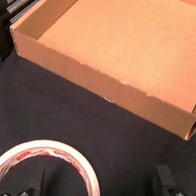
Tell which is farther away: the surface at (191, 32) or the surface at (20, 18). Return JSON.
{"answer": "surface at (191, 32)"}
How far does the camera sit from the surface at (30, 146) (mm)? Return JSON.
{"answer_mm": 229}
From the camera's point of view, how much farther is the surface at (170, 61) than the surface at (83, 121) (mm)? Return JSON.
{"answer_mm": 46}
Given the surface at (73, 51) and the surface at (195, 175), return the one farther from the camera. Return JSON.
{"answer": "surface at (73, 51)"}
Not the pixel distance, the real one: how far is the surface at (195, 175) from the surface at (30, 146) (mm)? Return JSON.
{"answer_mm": 139}
